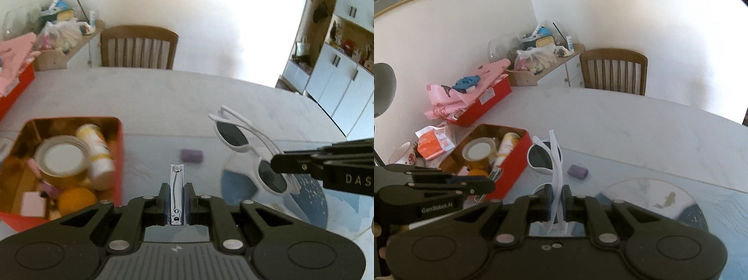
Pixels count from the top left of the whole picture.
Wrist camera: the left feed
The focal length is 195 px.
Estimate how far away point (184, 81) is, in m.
0.553
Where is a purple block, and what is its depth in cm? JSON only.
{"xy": [192, 155], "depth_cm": 33.7}
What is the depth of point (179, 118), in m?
0.425
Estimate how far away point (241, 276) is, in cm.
4.4
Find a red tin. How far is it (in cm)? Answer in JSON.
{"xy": [120, 154], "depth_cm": 26.0}
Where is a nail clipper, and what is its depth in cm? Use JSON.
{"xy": [176, 189], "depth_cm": 12.7}
